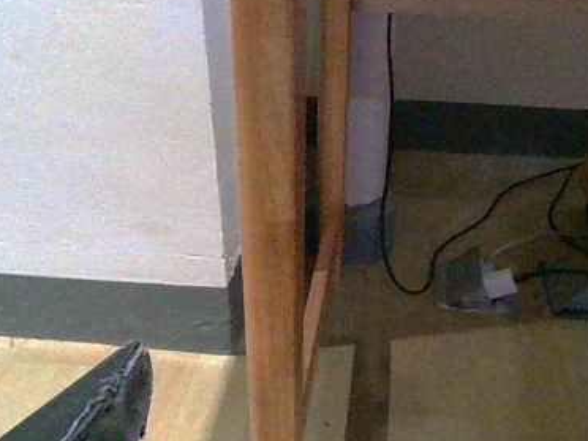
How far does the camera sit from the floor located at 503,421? 28.3 in
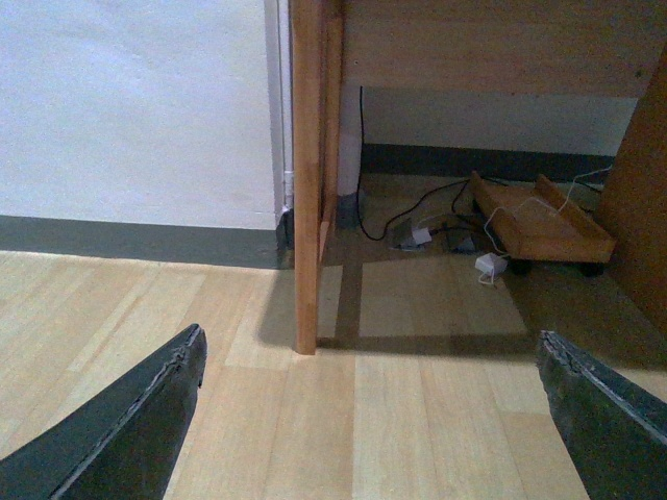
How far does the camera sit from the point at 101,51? 31.2 in
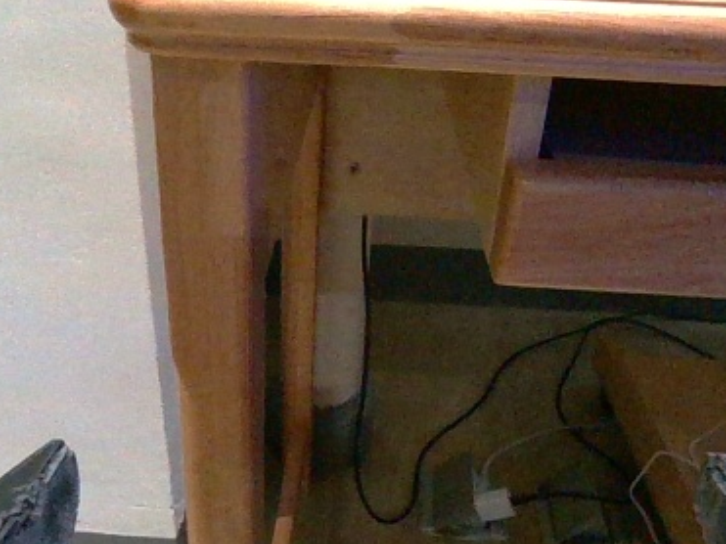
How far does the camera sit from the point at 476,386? 53.0 in
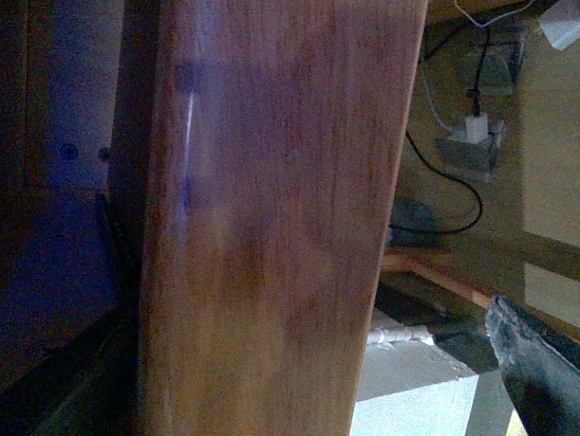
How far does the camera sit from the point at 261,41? 2.7 in
